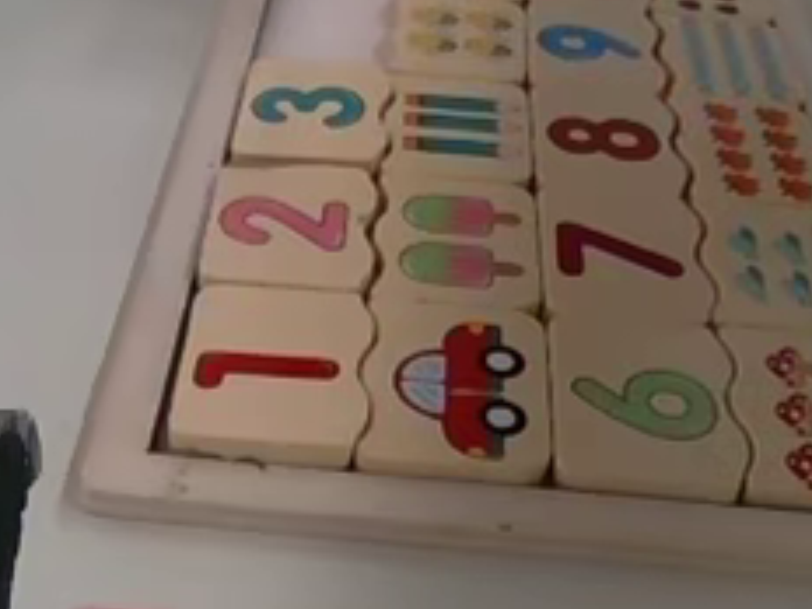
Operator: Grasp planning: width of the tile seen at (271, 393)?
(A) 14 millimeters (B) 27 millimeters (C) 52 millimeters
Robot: (B)
